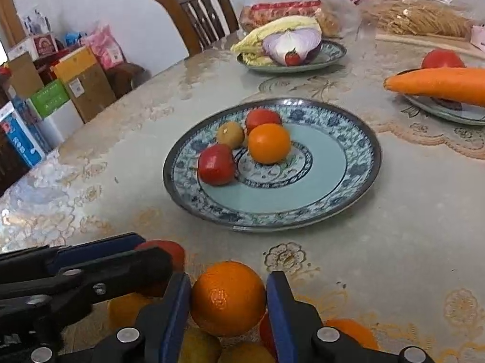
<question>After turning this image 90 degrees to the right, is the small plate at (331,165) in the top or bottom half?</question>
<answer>Bottom.</answer>
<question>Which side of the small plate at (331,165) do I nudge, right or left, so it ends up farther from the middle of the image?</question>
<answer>Left.</answer>
